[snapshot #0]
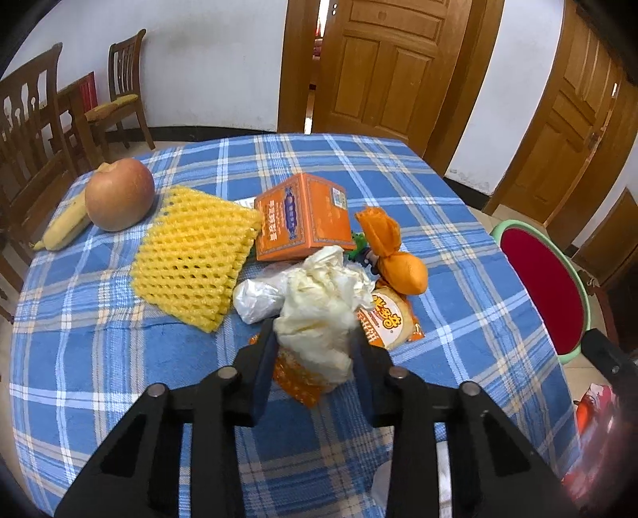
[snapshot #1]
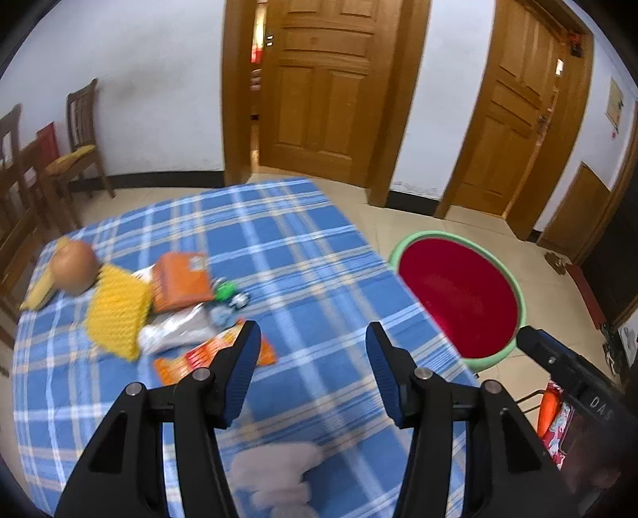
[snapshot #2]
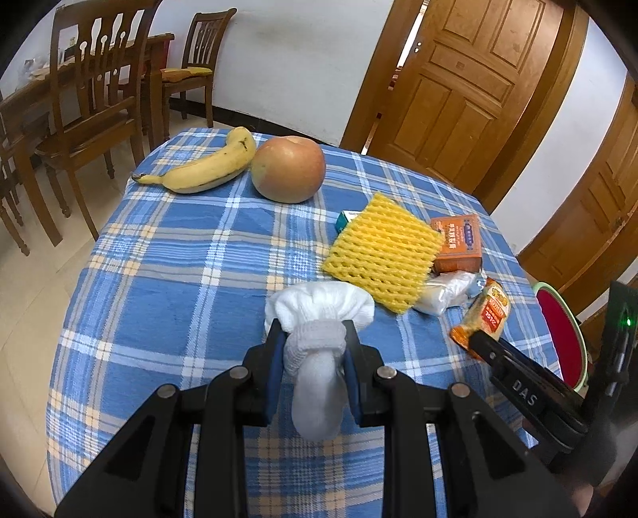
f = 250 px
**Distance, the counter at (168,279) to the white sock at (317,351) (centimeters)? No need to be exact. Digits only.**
12

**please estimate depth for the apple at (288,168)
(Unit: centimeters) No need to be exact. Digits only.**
19

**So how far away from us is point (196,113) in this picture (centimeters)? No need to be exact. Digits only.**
150

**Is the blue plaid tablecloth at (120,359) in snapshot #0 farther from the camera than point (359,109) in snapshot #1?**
no

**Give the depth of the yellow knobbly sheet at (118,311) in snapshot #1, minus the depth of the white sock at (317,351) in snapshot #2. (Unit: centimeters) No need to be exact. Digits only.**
8

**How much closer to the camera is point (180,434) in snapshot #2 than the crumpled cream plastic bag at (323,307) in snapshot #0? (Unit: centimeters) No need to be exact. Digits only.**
5

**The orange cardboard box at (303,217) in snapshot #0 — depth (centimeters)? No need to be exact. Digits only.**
13

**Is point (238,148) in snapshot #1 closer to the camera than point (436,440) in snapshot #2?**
no

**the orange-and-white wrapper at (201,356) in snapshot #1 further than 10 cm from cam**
yes

